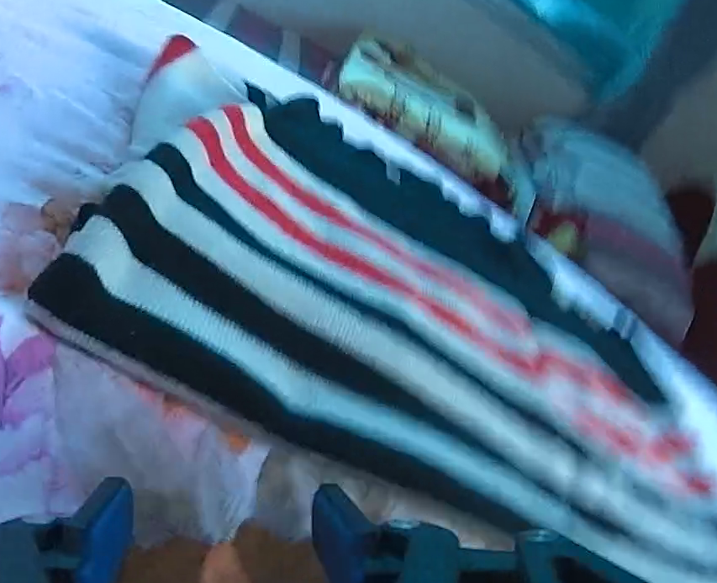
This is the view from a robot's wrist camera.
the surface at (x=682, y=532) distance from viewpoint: 32.8 cm
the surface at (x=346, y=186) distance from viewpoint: 34.4 cm
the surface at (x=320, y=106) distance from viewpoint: 43.4 cm
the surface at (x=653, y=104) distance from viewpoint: 181.1 cm
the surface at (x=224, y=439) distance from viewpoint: 16.8 cm
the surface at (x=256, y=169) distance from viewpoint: 28.5 cm
